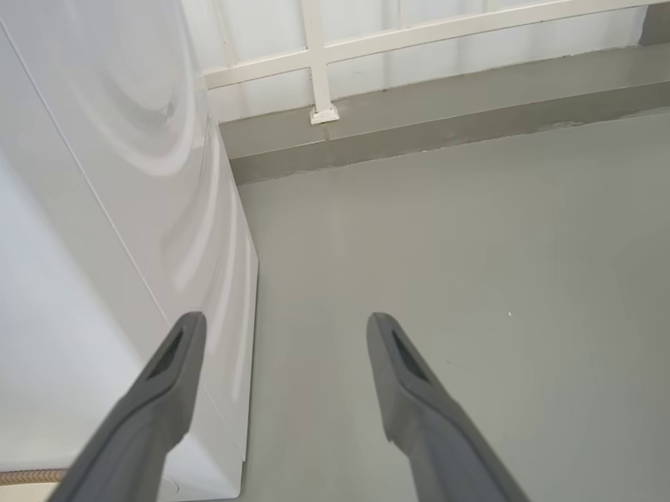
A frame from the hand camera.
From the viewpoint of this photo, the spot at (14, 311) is 216 millimeters away.
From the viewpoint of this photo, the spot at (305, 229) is 855 millimeters away.
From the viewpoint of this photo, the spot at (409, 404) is 78 millimeters away.
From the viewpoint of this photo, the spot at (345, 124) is 1077 millimeters away.
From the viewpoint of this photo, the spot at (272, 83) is 1125 millimeters away.
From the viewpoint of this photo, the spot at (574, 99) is 1014 millimeters away.
